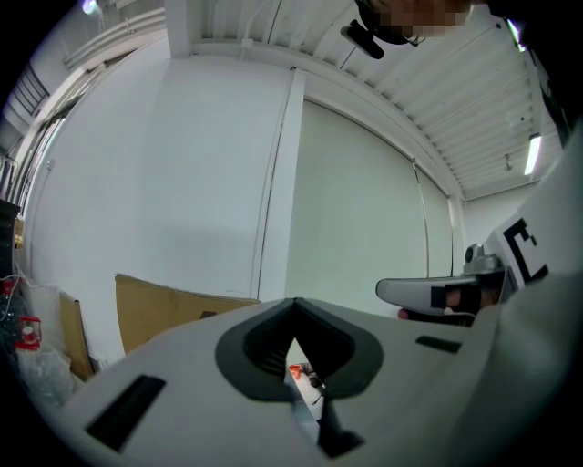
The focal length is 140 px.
[request] Say how much deeper the spot at (308, 199) sits than the spot at (225, 160).
[reply] 25.8 cm
[request] Camera distance of the spot at (383, 192)?
[reply] 103.8 cm
[request] Is the spot at (212, 179) in front of the spot at (374, 240), as seen from the camera? Answer yes or no.
[reply] yes
[request] Estimate how far from the lens the spot at (255, 244) is.
[reply] 51.3 cm
